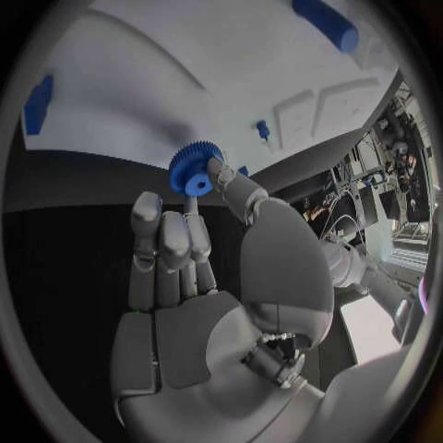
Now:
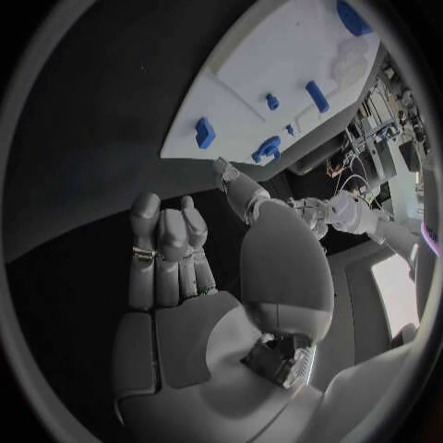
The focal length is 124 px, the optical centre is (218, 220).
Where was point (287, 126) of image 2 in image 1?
[258, 124]
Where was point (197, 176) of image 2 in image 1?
[109, 183]
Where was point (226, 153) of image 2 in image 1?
[139, 150]
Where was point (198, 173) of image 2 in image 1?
[109, 179]
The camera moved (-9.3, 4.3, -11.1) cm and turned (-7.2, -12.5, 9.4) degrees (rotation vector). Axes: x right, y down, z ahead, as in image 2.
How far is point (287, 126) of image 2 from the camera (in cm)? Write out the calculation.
Match in image 1: (258, 124)
Lens distortion: too large to triangulate
Estimated depth ≈ 22.2 cm
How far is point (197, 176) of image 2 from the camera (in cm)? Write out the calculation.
Match in image 1: (109, 183)
Lens distortion: too large to triangulate
Estimated depth ≈ 29.1 cm
